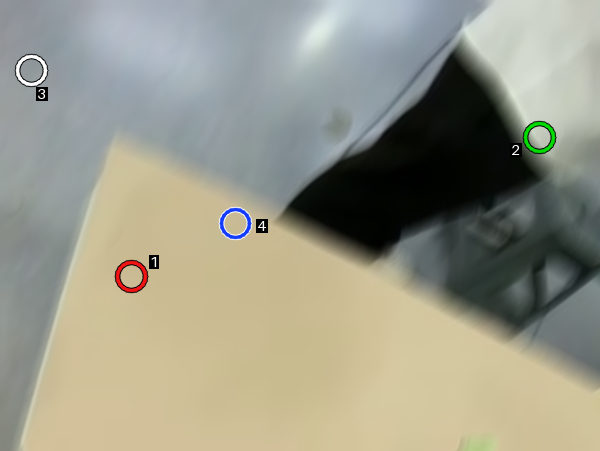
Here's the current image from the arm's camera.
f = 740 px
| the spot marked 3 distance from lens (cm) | 157.9 |
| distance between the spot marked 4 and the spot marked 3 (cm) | 120.7 |
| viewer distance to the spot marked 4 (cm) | 56.7 |
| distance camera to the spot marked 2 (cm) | 95.6 |
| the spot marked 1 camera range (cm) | 49.0 |
